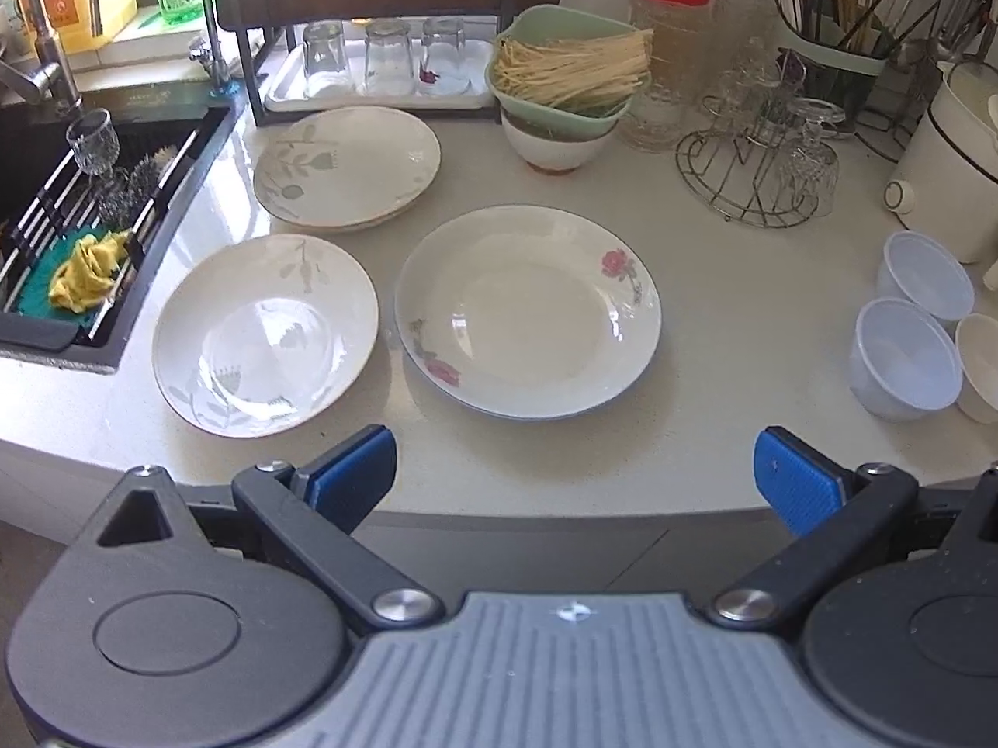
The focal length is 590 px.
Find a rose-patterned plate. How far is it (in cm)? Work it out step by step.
Pixel: (529, 311)
Edge pixels: (392, 312), (662, 312)
Apparent span = 662 - 392 = 270 px
Physical span ~ 20.6 cm
Distance from the camera = focal length * physical span / apparent span = 590 * 20.6 / 270 = 45.0 cm
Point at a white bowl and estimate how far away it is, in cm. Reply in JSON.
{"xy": [997, 367], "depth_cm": 49.6}
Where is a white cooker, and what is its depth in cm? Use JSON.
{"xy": [974, 160], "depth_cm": 52.0}
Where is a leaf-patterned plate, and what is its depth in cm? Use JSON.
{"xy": [265, 334], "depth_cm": 42.0}
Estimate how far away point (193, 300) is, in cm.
40.0
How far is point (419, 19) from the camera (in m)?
0.601
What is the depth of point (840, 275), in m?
0.565
